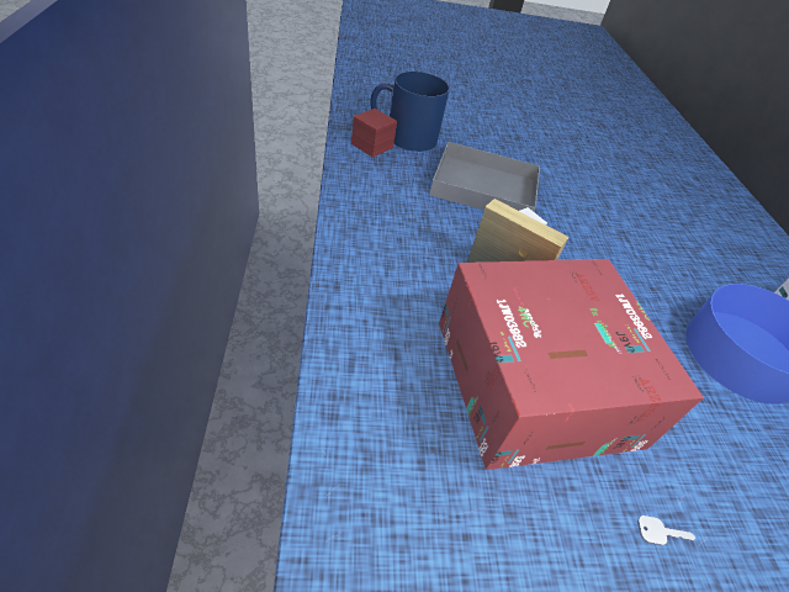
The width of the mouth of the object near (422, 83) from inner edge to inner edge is 8.4cm.
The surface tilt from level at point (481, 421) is 90 degrees.
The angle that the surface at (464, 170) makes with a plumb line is 90 degrees.
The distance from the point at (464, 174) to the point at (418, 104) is 12.8cm.
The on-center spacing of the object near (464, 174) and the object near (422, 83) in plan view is 16.6cm.
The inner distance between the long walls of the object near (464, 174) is 11.7cm.
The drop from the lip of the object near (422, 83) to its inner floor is 9.0cm.
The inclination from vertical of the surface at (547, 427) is 0 degrees.
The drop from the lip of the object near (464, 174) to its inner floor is 2.5cm.
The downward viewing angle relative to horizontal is 46 degrees.
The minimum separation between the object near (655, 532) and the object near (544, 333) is 6.0cm.
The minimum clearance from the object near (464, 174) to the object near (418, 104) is 2.6cm.
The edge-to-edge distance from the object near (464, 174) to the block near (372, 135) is 8.4cm.
